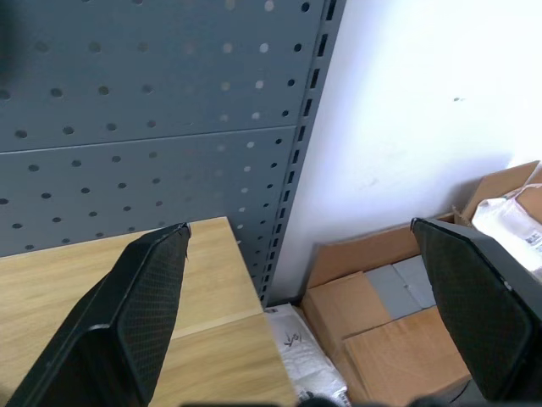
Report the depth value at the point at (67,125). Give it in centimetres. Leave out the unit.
23.8
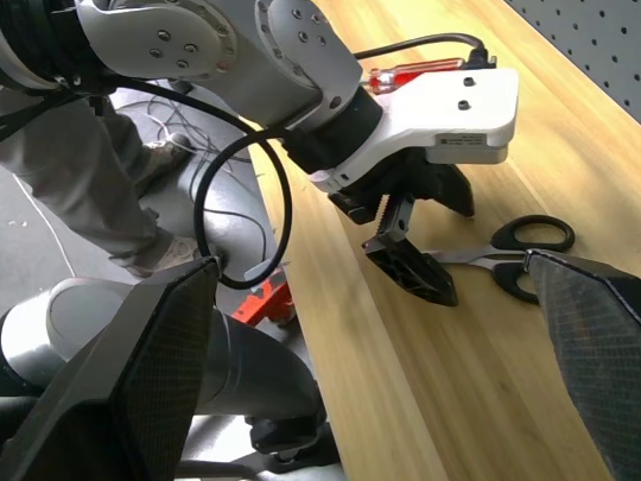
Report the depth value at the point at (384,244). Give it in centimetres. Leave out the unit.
27.6
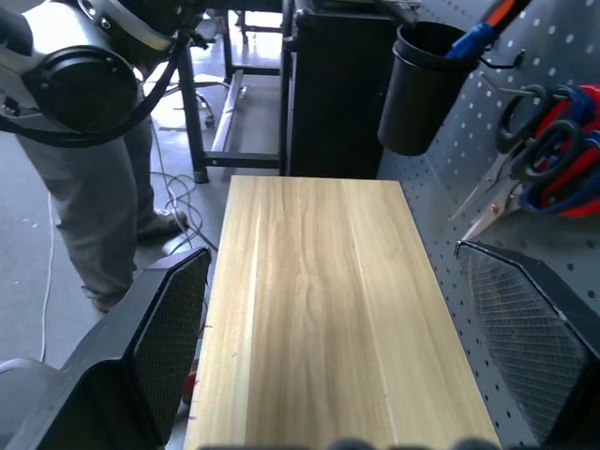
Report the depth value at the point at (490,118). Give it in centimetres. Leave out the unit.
37.7
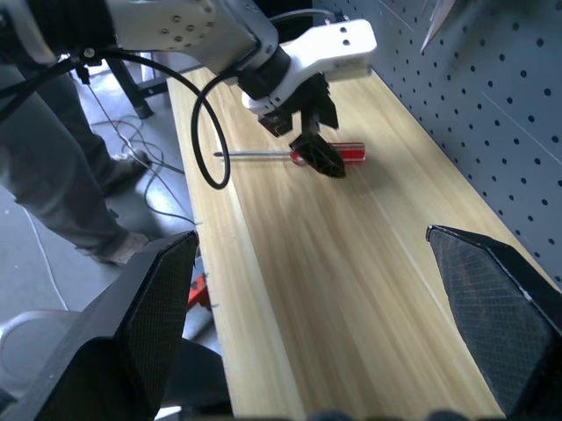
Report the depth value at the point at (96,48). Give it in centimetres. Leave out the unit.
22.6
